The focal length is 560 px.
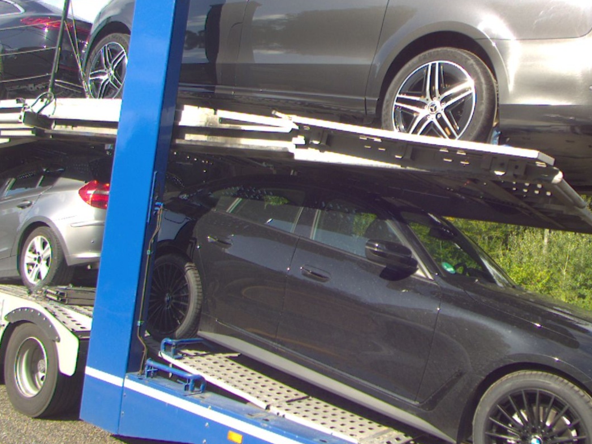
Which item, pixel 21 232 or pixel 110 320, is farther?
pixel 21 232

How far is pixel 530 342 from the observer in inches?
103

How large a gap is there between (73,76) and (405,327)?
3.67 m

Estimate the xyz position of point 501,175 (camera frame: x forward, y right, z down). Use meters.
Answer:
(2.69, 1.02, -0.23)

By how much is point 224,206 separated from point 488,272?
199 centimetres

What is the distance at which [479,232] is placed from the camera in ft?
15.5

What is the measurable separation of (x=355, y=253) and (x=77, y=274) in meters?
2.93

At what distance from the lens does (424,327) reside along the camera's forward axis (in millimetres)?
2916

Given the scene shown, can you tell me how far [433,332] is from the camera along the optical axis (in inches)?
112

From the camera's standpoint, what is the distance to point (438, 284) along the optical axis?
9.84ft

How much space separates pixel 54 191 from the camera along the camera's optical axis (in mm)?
5796

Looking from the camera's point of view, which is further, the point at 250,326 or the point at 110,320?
the point at 110,320

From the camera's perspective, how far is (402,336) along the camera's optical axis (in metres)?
2.97

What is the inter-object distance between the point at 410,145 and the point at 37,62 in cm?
421

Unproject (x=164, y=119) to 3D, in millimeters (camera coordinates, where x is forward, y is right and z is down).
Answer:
(4030, -867, -661)

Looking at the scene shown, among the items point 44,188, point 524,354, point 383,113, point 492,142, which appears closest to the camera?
point 524,354

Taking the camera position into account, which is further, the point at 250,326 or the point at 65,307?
the point at 65,307

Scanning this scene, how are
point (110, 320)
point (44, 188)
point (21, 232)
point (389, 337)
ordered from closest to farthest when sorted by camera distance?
1. point (389, 337)
2. point (110, 320)
3. point (21, 232)
4. point (44, 188)

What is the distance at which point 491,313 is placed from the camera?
2828mm

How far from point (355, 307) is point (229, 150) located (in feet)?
4.52

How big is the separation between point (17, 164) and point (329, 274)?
17.4 feet

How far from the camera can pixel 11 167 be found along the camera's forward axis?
721 centimetres

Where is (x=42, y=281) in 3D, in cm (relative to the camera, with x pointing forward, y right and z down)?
(551, -230, 54)
